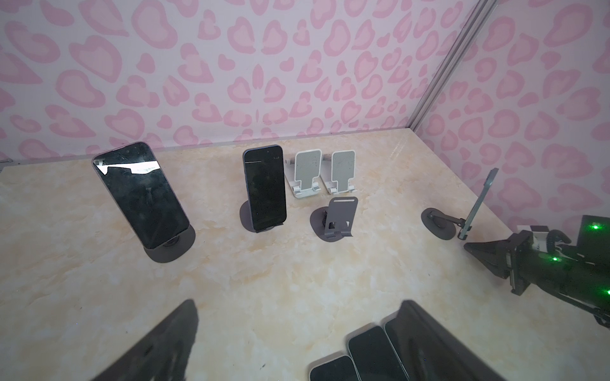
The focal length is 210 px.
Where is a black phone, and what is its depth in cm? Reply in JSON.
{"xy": [337, 369], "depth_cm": 31.8}
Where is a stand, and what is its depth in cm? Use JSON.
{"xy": [331, 220], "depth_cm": 41.6}
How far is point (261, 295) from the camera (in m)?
0.369
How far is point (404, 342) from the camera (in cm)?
9.1
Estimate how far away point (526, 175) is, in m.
0.563
